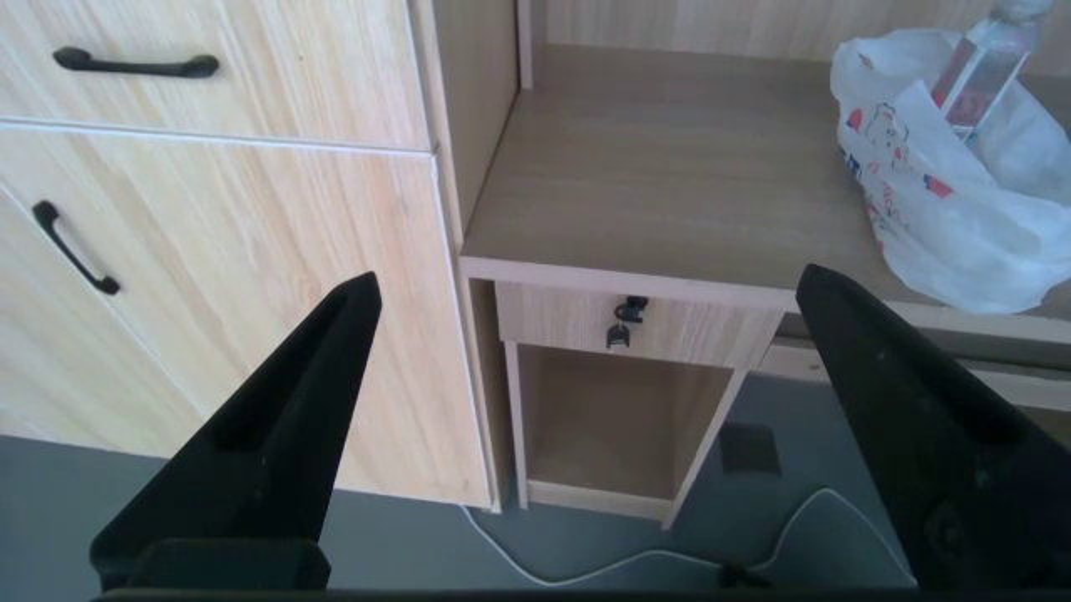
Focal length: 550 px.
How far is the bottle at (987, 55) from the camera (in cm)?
49.7
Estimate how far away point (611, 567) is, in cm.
100.3
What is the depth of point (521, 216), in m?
0.556
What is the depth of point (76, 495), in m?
1.096
